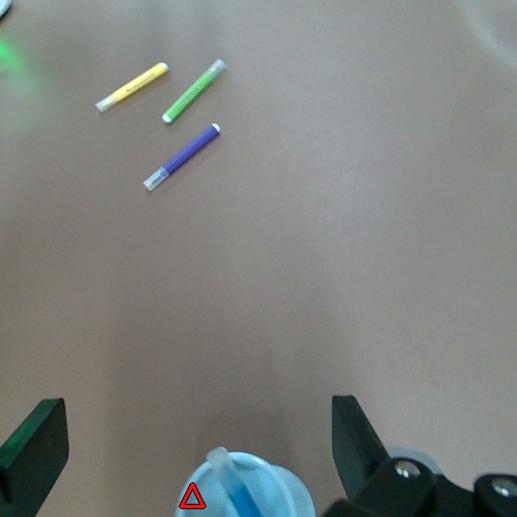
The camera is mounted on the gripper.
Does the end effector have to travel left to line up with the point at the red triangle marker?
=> Yes.
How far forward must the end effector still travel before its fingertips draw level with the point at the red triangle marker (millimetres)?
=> The point at the red triangle marker: 159 millimetres.
